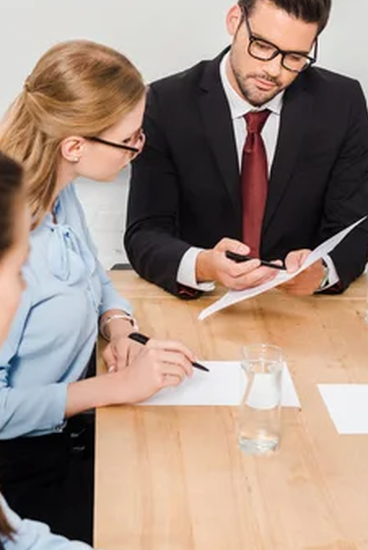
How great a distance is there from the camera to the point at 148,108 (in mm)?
2624

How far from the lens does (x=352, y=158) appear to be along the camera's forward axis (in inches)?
105

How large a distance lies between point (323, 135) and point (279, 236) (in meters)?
0.25

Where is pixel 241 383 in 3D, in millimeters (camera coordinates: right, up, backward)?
(89, -166, -1769)

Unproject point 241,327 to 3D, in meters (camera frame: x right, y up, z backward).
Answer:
(0.11, -0.10, -2.10)

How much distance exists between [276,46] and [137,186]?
0.45 meters

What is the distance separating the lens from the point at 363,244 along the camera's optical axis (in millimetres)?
2433

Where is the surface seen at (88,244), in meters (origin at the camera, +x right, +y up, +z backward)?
(-0.18, 0.06, -2.16)

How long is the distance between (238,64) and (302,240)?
443mm

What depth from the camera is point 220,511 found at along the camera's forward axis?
4.61 feet

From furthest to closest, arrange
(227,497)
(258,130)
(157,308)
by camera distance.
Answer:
(258,130) > (157,308) > (227,497)

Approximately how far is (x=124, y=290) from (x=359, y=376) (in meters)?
0.63

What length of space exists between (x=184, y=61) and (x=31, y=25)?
1.39 ft

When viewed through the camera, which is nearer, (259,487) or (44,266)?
(259,487)

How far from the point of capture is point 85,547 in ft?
4.11

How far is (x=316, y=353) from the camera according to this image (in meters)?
1.97

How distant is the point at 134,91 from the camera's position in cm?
199

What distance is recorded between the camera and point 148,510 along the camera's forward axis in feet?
4.60

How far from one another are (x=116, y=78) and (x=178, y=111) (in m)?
0.67

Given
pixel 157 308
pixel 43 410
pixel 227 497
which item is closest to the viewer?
pixel 227 497

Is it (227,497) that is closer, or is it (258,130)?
(227,497)

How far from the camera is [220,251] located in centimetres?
221

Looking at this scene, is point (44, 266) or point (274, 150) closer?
point (44, 266)
